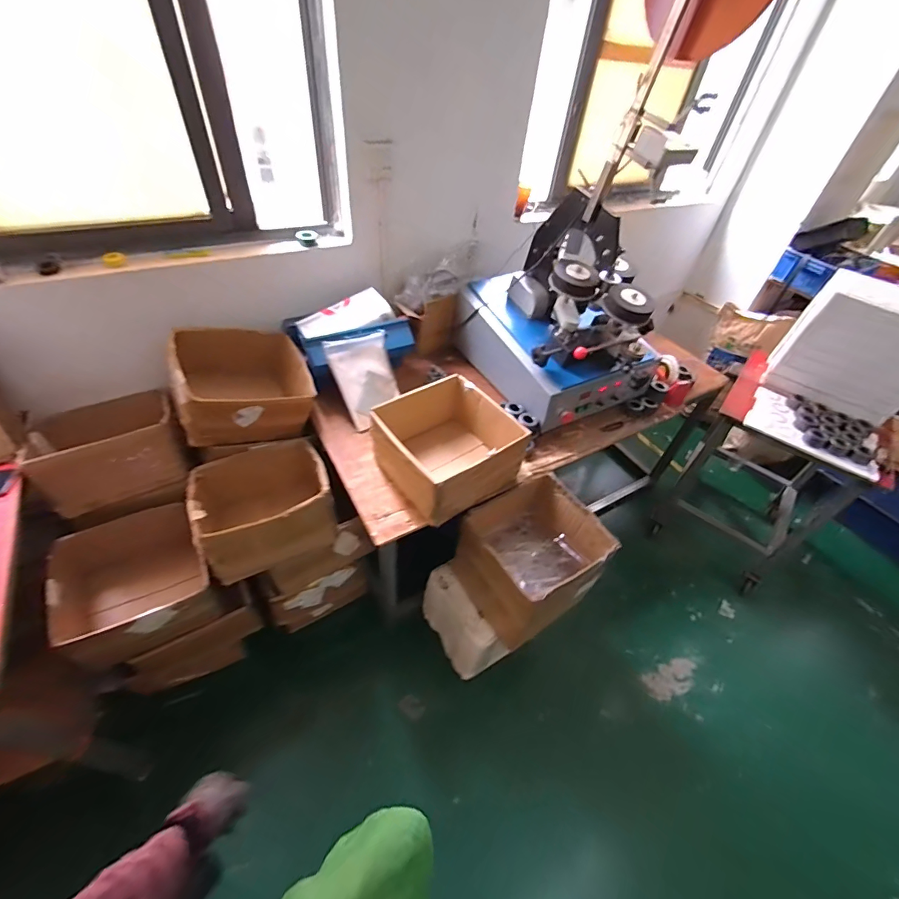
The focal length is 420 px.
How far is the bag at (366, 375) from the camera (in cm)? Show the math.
Edges: (342, 339), (366, 431)
Actual size ≈ 29.8 cm
Size in the image = √((366 − 342)² + (431 − 339)²) = 95 px
Distance = focal length × actual size ÷ size in the image = 420 × 29.8 ÷ 95 = 131.7 cm
